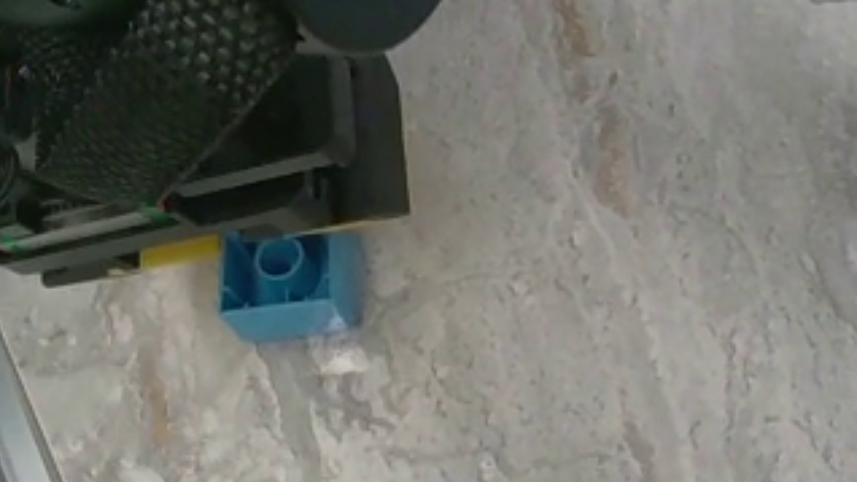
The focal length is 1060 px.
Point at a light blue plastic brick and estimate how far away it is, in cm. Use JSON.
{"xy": [292, 286], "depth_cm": 26.7}
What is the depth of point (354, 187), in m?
0.222
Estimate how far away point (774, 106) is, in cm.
29.2
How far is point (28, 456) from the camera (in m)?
0.288
